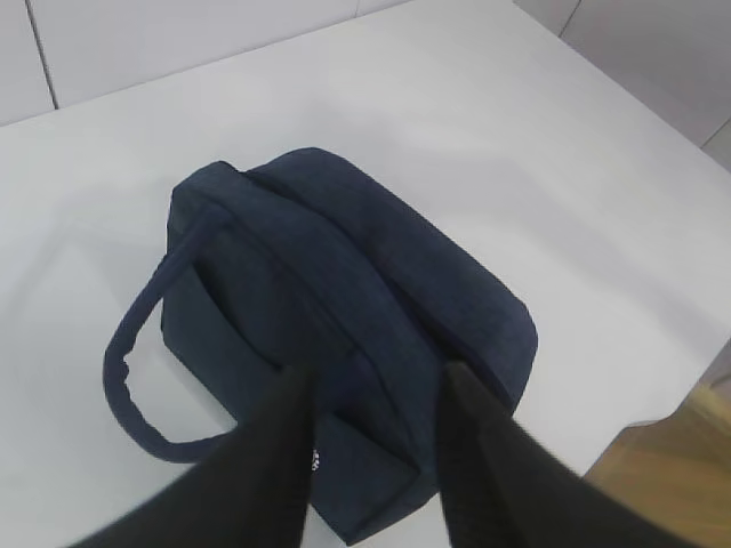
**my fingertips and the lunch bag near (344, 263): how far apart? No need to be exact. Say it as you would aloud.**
seventeen centimetres

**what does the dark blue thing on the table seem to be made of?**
Fabric, maybe canvas

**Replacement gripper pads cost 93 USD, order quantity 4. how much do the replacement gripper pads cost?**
They cost 93 USD.

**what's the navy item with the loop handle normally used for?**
It's normally used for carrying things around.

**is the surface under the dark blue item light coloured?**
Yes, it's a white or very light surface.

